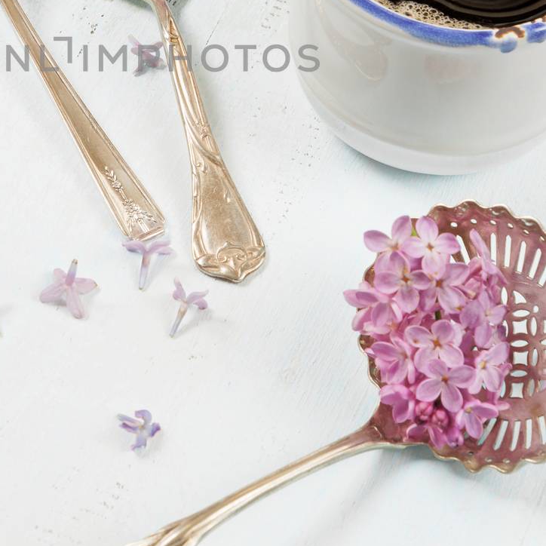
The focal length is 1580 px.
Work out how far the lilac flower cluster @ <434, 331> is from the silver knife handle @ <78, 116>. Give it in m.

0.115 metres or so.

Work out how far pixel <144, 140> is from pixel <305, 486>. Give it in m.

0.105 metres or so.

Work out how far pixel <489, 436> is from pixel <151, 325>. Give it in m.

0.087 metres or so.

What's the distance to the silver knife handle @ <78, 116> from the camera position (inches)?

Maybe 16.9 inches.

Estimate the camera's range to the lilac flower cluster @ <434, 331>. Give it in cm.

Roughly 36.8 centimetres.

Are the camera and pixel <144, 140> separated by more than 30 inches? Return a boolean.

false

